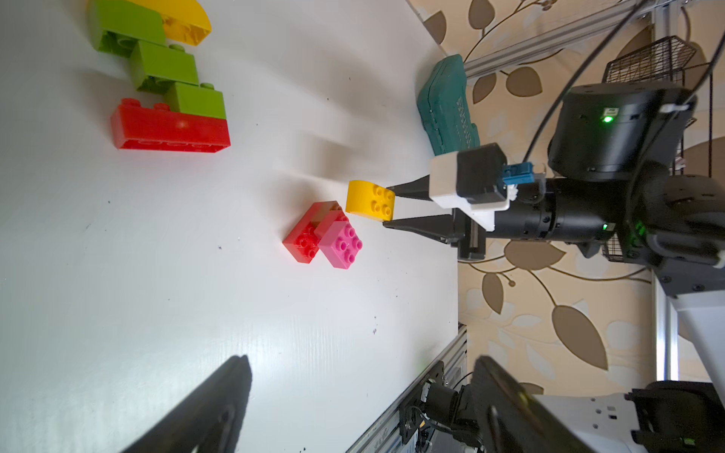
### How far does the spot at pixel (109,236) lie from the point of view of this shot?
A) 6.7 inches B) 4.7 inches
A

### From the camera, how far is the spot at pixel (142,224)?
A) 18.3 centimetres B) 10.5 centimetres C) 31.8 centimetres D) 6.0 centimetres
A

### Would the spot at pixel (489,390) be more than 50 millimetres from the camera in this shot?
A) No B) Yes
B

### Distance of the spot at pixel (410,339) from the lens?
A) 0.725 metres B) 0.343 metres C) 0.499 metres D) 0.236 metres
C

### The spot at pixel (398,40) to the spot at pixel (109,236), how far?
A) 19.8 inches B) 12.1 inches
A

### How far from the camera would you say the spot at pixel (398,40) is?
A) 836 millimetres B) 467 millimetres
B

